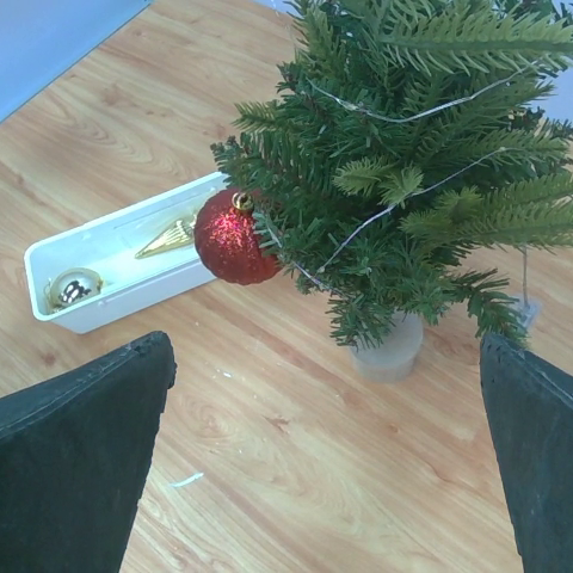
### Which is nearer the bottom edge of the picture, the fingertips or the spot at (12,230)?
the fingertips

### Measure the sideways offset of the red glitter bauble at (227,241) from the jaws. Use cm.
left by 5.7

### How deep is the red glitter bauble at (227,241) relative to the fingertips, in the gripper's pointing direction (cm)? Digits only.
11.3

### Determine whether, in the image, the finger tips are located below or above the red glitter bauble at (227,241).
below

